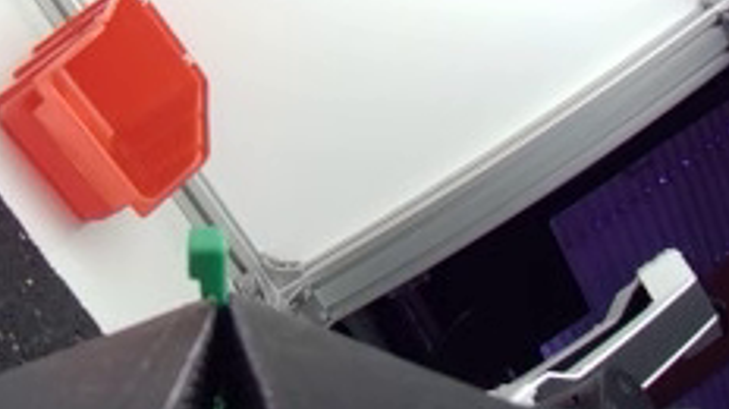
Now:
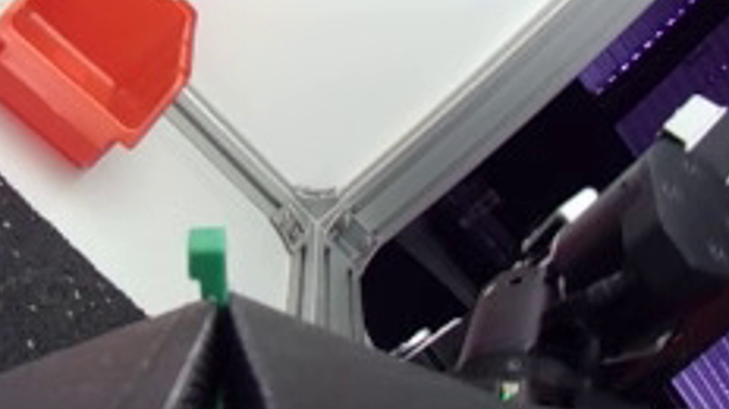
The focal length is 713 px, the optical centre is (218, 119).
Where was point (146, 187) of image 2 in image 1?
[136, 243]
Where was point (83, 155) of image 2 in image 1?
[91, 212]
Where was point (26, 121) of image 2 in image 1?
[45, 172]
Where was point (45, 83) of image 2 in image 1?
[73, 141]
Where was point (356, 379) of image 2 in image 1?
on the gripper
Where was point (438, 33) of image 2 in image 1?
[424, 134]
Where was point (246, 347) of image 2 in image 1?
on the gripper
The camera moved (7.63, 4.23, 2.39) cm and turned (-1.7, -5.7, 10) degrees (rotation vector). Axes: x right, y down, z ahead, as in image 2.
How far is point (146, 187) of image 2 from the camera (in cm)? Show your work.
In image 1: (136, 243)
Lens distortion: small
Without the rotation = (136, 243) rotated by (1.7, 5.7, -10) degrees = (228, 227)
Disparity in x = 228 − 146 = 82 px
Pixels from centre = 228 − 218 = 10 px
Depth = (focal length × move right − pixels from centre × move ahead) ÷ disparity = (713 × 7.63 − 10 × 2.39) ÷ 82 = (5440.19 − 23.9) ÷ 82 = 5416.29 ÷ 82 = 66.1 cm
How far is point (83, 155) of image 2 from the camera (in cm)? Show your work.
In image 1: (91, 212)
Lens distortion: small
Without the rotation = (91, 212) rotated by (1.7, 5.7, -10) degrees = (179, 204)
Disparity in x = 179 − 83 = 96 px
Pixels from centre = 179 − 218 = -39 px
Depth = (focal length × move right − pixels from centre × move ahead) ÷ disparity = (713 × 7.63 − (-39) × 2.39) ÷ 96 = (5440.19 − (-93.21)) ÷ 96 = 5533.4 ÷ 96 = 57.6 cm
